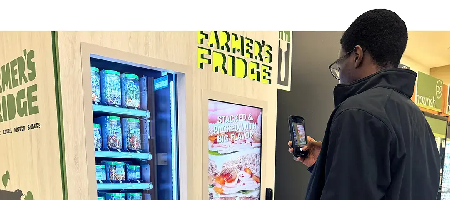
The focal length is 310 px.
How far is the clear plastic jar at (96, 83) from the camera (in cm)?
162.6
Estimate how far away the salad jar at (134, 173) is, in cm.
184.9
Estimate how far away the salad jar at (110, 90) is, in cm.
170.2
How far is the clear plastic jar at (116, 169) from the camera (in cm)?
175.6
